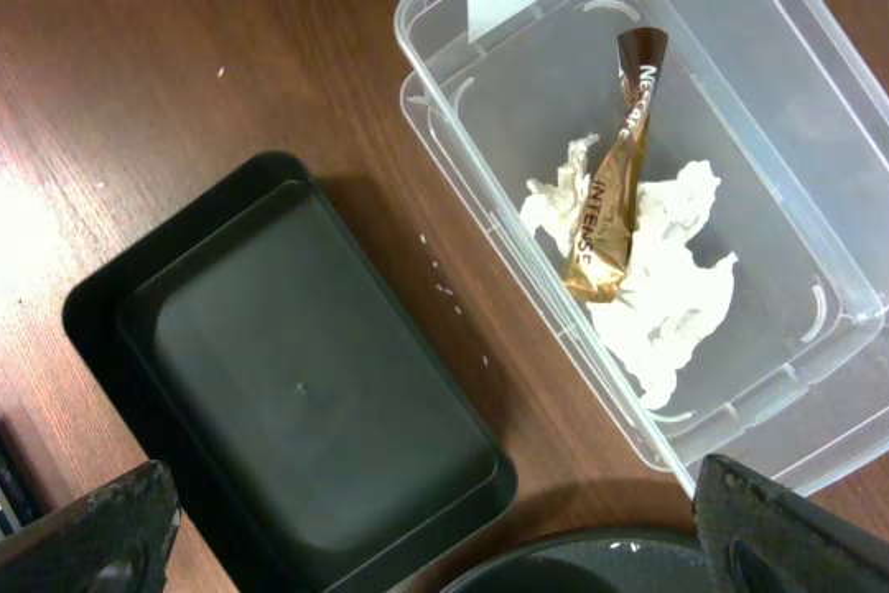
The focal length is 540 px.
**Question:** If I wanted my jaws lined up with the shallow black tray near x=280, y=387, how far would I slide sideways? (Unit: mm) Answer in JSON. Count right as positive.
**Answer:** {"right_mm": -111}

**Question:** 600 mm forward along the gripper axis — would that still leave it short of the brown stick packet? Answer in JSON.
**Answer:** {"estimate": false}

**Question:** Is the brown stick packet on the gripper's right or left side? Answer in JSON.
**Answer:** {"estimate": "right"}

